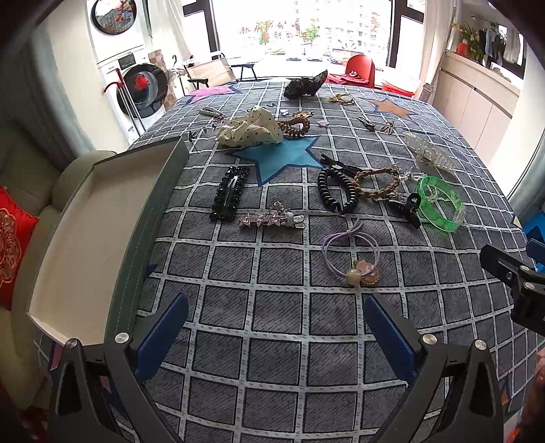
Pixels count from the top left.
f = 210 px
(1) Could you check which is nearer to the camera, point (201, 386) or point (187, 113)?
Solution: Point (201, 386).
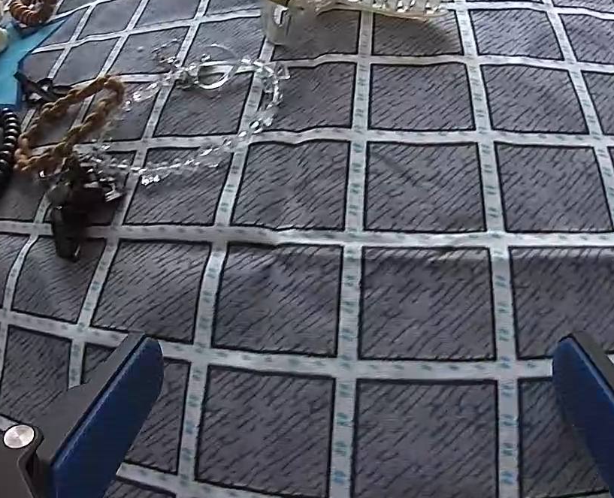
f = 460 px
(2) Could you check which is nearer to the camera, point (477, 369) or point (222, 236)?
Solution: Point (477, 369).
